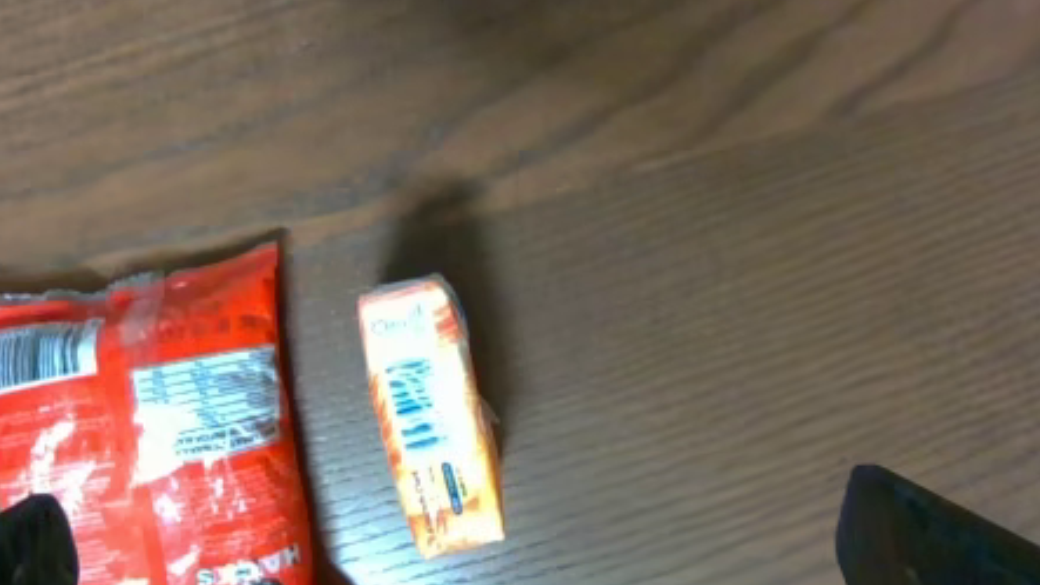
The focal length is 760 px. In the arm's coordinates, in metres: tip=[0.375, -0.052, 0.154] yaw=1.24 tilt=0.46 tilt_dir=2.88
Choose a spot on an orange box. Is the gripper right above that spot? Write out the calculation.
Orange box: at (426, 398)
Where the gripper would land: (453, 410)
Error right in the picture ≈ -0.007 m
Error up in the picture ≈ 0.003 m
Picture right, in the arm's axes = (cos(yaw), sin(yaw)) = (cos(1.24), sin(1.24)) = (0.325, 0.946)
Picture up, in the arm's axes = (-sin(yaw), cos(yaw)) = (-0.946, 0.325)
Move = error right * picture right + error up * picture up = -0.007 * (0.325, 0.946) + 0.003 * (-0.946, 0.325) = (-0.005, -0.006) m
Goal = tip + move = (0.375, -0.052) + (-0.005, -0.006) = (0.370, -0.058) m
Distance to move = sqrt((-0.005)^2 + (-0.006)^2) = 0.008 m
Lined up (within 0.02 m)? 0.008 < 0.02, so yes
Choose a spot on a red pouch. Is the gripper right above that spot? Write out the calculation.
Red pouch: at (123, 377)
Where the gripper would land: (453, 410)
Error right in the picture ≈ -0.101 m
Error up in the picture ≈ 0.005 m
Picture right, in the arm's axes = (cos(yaw), sin(yaw)) = (cos(1.24), sin(1.24)) = (0.325, 0.946)
Picture up, in the arm's axes = (-sin(yaw), cos(yaw)) = (-0.946, 0.325)
Move = error right * picture right + error up * picture up = -0.101 * (0.325, 0.946) + 0.005 * (-0.946, 0.325) = (-0.038, -0.094) m
Goal = tip + move = (0.375, -0.052) + (-0.038, -0.094) = (0.337, -0.146) m
Distance to move = sqrt((-0.038)^2 + (-0.094)^2) = 0.101 m
Lined up (within 0.02 m)? 0.101 >= 0.02, so no
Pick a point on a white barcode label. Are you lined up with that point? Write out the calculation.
White barcode label: at (29, 355)
Where the gripper would land: (453, 410)
Error right in the picture ≈ -0.133 m
Error up in the picture ≈ 0.011 m
Picture right, in the arm's axes = (cos(yaw), sin(yaw)) = (cos(1.24), sin(1.24)) = (0.325, 0.946)
Picture up, in the arm's axes = (-sin(yaw), cos(yaw)) = (-0.946, 0.325)
Move = error right * picture right + error up * picture up = -0.133 * (0.325, 0.946) + 0.011 * (-0.946, 0.325) = (-0.054, -0.122) m
Goal = tip + move = (0.375, -0.052) + (-0.054, -0.122) = (0.321, -0.174) m
Distance to move = sqrt((-0.054)^2 + (-0.122)^2) = 0.133 m
Lined up (within 0.02 m)? 0.133 >= 0.02, so no
